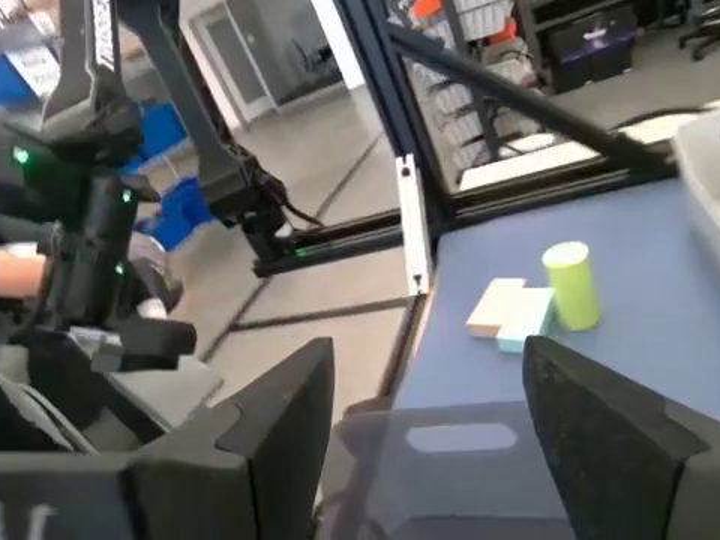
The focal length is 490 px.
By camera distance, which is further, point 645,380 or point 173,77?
point 173,77

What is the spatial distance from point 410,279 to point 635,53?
3815 millimetres

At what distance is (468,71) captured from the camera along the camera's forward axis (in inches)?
17.58

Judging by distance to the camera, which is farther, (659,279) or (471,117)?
(471,117)

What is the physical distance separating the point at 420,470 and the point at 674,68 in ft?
11.426

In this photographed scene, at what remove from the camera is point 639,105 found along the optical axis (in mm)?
2637

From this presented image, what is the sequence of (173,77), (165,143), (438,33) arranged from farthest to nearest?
(165,143), (438,33), (173,77)

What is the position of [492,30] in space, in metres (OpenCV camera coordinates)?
(0.637, -1.144, 2.288)

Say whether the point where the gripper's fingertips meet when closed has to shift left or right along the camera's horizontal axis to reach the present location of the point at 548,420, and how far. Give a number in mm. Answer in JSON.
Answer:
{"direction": "right", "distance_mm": 21}

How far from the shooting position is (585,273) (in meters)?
0.325

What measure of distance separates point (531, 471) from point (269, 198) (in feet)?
1.606

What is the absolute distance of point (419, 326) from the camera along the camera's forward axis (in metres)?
0.437

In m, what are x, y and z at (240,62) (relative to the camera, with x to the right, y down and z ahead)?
(-1.160, -2.030, 4.777)

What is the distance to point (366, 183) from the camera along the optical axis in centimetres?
332.0

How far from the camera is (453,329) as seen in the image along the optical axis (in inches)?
16.10

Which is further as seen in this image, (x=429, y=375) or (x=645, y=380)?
(x=429, y=375)

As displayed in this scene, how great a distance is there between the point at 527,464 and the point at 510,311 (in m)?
0.163

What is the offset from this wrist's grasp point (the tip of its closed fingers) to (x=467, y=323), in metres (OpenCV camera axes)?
(0.072, 0.024, 0.281)

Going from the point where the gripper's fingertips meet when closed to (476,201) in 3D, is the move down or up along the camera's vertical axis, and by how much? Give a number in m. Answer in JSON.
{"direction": "up", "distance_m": 0.100}

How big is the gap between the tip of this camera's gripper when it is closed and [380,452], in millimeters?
167

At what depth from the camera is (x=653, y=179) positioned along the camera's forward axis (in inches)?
17.89

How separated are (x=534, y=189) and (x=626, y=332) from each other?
0.831 ft

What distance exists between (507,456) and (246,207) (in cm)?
47.3

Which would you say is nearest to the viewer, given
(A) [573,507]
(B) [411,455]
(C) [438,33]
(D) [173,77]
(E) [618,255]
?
(A) [573,507]

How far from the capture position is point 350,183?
136.23 inches

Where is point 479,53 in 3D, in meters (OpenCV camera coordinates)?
(0.604, -1.093, 2.418)

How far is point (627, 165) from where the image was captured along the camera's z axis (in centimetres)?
45.6
